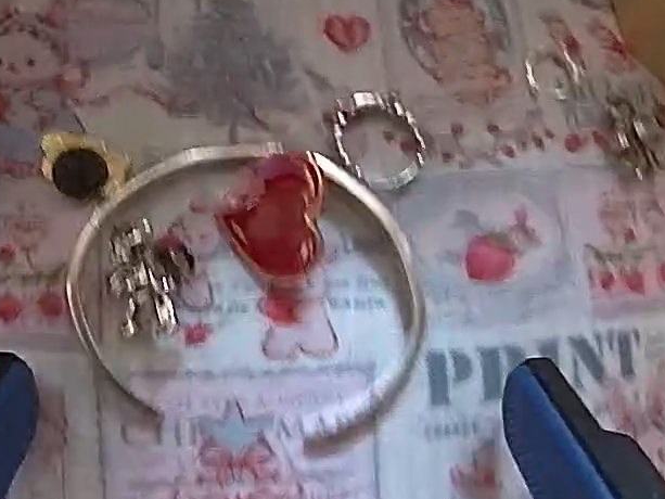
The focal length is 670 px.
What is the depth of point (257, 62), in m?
0.144
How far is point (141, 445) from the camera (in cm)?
11.8
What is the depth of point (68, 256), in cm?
12.8
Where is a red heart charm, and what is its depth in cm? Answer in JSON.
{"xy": [266, 217], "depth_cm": 13.3}
